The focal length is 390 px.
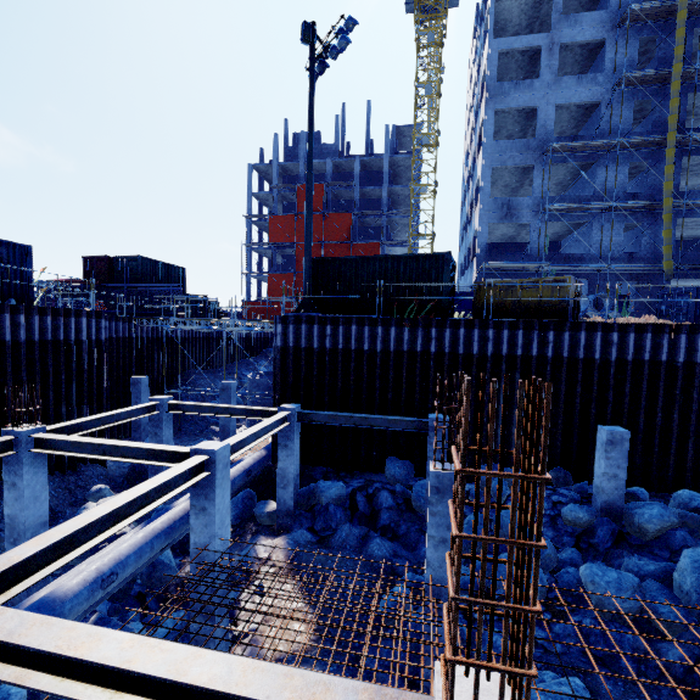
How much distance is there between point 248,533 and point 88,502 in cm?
660

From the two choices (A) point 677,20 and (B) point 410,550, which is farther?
(A) point 677,20

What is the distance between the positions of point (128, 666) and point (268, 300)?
2147 inches

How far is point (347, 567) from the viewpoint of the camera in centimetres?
1081

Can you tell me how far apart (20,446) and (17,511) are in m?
1.63

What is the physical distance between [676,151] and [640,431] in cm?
2359

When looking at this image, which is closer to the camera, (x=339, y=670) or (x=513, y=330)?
(x=339, y=670)

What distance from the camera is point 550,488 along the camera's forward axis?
13112 millimetres

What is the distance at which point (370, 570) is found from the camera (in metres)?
10.8

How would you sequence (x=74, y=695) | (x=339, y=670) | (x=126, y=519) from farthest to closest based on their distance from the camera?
(x=339, y=670)
(x=126, y=519)
(x=74, y=695)

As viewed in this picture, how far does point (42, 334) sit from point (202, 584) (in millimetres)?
12205

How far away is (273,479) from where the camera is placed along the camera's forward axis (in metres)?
15.4

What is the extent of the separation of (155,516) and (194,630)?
477 centimetres

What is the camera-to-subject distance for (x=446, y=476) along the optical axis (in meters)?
7.18

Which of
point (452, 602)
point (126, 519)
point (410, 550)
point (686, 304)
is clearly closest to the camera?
point (452, 602)

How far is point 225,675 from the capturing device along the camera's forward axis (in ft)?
9.52

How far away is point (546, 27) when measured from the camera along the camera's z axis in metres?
32.2

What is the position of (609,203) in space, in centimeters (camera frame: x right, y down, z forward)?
(1685, -944, 2582)

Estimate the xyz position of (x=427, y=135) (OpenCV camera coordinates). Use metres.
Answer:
(7.98, -21.89, 40.85)

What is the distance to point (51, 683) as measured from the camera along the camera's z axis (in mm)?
3151

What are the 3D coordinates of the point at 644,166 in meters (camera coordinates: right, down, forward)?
(21.48, -13.35, 29.10)

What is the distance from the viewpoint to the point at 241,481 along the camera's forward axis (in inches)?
536

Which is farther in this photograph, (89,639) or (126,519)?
(126,519)
